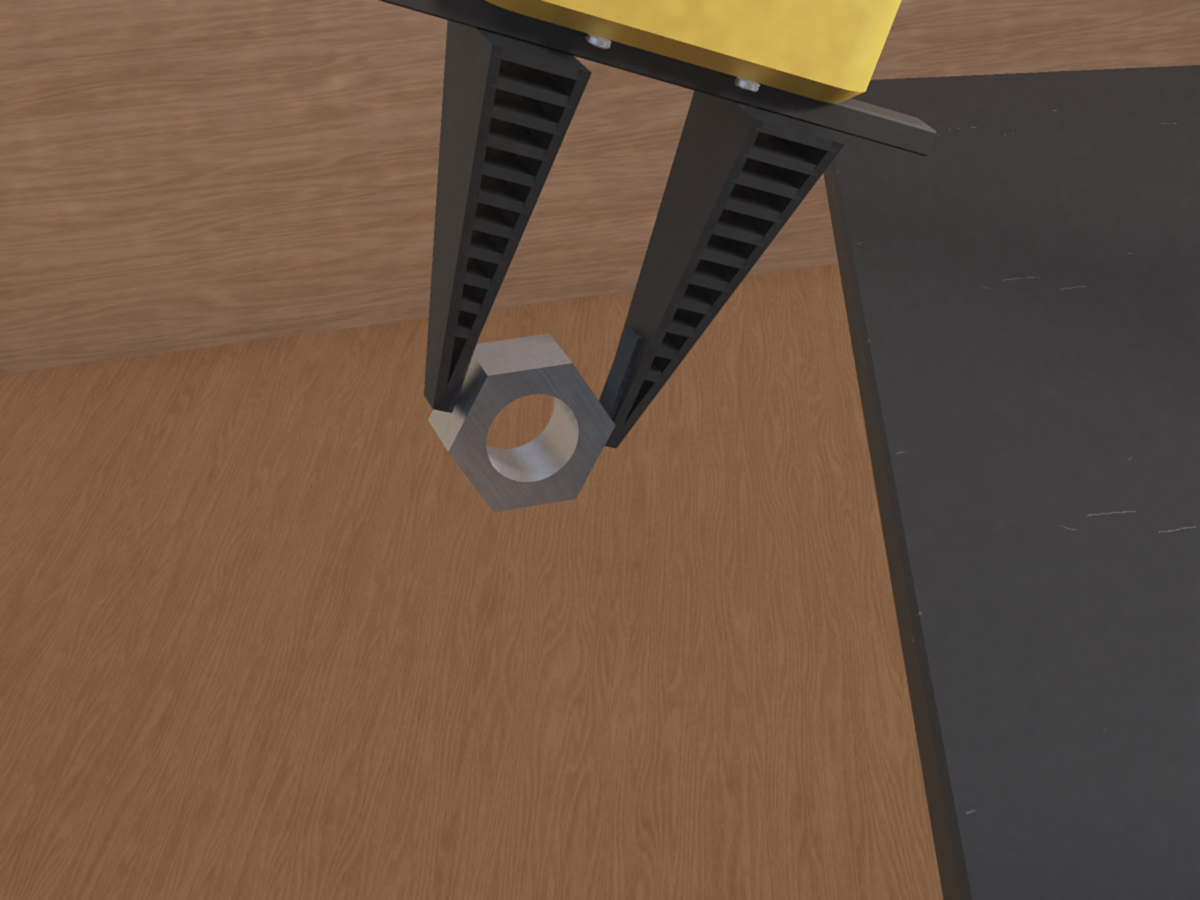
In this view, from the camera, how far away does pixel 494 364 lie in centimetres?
52.7

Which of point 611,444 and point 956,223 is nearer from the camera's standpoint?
point 611,444

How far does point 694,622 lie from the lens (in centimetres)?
214.5

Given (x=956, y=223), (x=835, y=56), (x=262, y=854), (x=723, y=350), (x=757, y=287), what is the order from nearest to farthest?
1. (x=835, y=56)
2. (x=956, y=223)
3. (x=262, y=854)
4. (x=723, y=350)
5. (x=757, y=287)

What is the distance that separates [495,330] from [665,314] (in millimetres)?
2370

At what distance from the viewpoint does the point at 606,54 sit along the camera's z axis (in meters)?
0.504

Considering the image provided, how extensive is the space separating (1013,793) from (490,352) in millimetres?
148

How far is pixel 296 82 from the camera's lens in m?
2.814

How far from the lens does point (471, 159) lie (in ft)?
1.633

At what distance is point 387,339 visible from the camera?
2.884 metres

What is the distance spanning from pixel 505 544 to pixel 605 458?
0.221 meters

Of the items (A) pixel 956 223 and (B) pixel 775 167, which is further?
(A) pixel 956 223

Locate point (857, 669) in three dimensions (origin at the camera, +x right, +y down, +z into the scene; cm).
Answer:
(21.0, 17.9, 204.7)

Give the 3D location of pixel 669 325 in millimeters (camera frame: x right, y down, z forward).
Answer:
(15, -26, 531)

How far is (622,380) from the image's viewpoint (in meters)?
0.538

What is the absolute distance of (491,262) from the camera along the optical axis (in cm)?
51.5

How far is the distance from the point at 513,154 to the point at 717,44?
0.156ft
